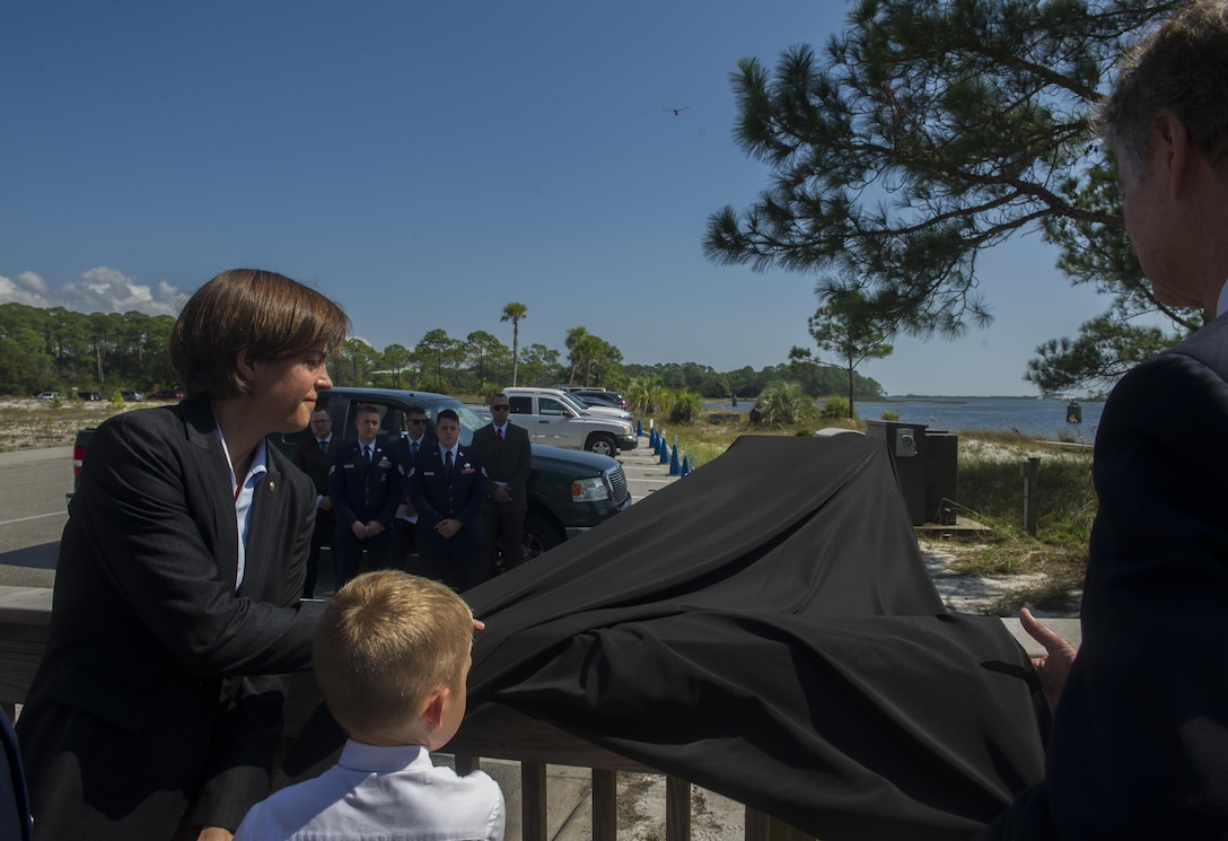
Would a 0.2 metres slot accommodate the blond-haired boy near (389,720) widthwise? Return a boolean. false
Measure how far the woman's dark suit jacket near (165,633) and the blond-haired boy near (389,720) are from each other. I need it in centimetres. approx 34.6 centimetres
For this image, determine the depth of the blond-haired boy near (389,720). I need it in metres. That's 1.377 metres.
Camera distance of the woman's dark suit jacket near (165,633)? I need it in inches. 55.5 inches.
